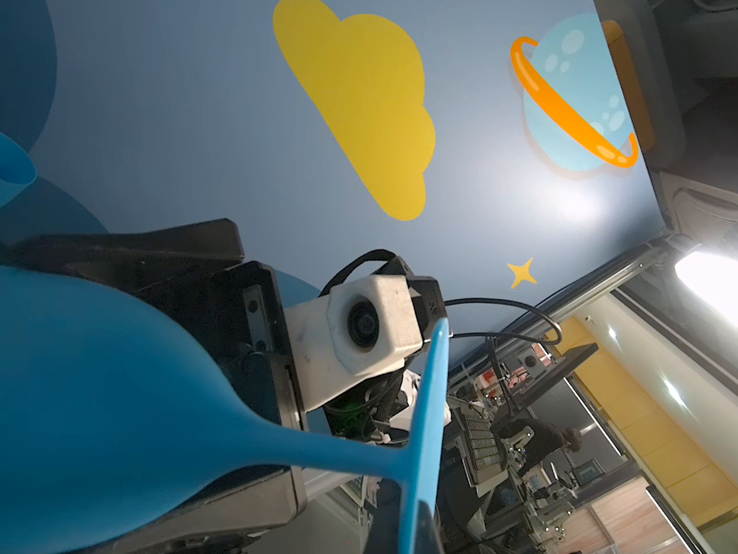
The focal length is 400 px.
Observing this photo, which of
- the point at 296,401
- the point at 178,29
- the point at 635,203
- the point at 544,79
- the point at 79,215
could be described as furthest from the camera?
the point at 635,203

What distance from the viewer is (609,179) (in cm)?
71.4

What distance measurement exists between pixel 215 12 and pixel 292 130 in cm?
16.9

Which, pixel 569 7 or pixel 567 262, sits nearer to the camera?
pixel 569 7

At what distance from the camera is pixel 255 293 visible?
205 millimetres

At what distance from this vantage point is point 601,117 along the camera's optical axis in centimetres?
66.9

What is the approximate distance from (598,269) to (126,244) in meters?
0.84

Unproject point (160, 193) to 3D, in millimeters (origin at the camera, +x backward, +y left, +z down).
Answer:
(-683, 336, -124)

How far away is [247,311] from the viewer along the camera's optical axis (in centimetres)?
20.5

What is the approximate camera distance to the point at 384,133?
0.66 metres

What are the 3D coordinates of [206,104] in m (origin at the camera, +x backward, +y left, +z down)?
(-0.633, 0.242, -0.239)

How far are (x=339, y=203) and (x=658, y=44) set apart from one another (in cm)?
240.8

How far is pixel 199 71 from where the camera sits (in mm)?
614

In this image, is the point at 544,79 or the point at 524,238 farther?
the point at 524,238

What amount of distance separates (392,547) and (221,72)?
0.67 metres

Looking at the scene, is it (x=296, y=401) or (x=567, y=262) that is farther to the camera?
(x=567, y=262)

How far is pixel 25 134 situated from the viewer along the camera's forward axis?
2.095ft

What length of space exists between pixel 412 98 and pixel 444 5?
124mm

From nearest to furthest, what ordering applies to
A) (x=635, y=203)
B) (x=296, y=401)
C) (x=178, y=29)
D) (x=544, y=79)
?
(x=296, y=401) → (x=178, y=29) → (x=544, y=79) → (x=635, y=203)

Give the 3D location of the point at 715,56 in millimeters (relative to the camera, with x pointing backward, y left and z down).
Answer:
(-2110, -1910, -1126)

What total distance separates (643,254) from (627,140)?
0.21m

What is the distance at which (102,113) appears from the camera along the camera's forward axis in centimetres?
63.1

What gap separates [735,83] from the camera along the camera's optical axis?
2.38 m
